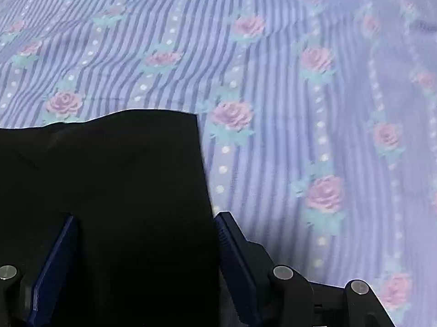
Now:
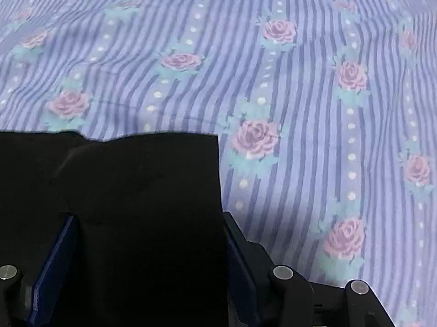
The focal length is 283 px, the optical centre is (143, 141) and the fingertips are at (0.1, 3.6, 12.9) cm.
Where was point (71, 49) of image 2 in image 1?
[63, 55]
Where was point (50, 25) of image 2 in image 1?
[44, 36]
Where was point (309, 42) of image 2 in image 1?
[275, 32]
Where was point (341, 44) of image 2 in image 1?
[303, 33]
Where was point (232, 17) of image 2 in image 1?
[206, 18]
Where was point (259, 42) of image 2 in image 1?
[231, 37]
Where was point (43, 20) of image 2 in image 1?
[36, 31]
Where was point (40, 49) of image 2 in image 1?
[36, 56]
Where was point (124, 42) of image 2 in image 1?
[112, 46]
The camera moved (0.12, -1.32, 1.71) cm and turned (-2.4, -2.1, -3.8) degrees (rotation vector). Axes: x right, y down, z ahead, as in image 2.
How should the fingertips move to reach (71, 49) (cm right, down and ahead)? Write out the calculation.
Match in image 1: (63, 55)
Lens distortion: too large to triangulate
Estimated depth ≈ 15.9 cm
Right of the camera ≈ -4.3 cm
Down from the camera ≈ -5.5 cm
From the fingertips = (right, down, depth) - fingertips = (-4.3, -5.5, 15.9) - (0.1, 3.6, 12.9) = (-4.4, -9.1, 3.0) cm
Between the fingers? no
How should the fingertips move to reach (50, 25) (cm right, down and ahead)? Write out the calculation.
Match in image 1: (44, 36)
Lens distortion: too large to triangulate
Estimated depth ≈ 17.8 cm
Right of the camera ≈ -6.5 cm
Down from the camera ≈ -8.1 cm
From the fingertips = (right, down, depth) - fingertips = (-6.5, -8.1, 17.8) - (0.1, 3.6, 12.9) = (-6.6, -11.7, 4.9) cm
Between the fingers? no
